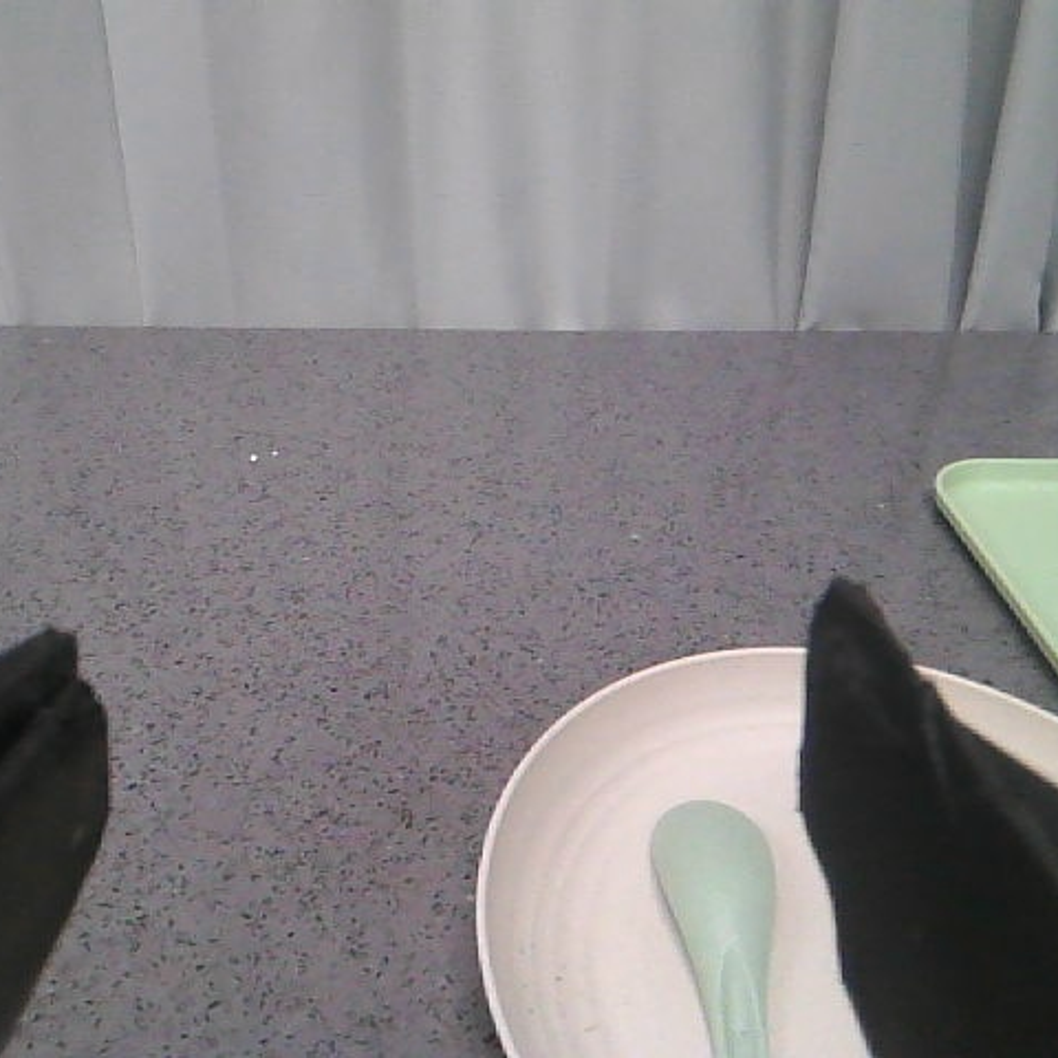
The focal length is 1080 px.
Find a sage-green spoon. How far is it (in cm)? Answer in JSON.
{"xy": [710, 854], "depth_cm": 32.9}
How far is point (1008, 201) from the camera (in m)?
0.696
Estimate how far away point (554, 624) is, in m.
0.452
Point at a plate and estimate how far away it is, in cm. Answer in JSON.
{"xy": [589, 979], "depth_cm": 30.9}
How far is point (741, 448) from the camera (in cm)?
59.0
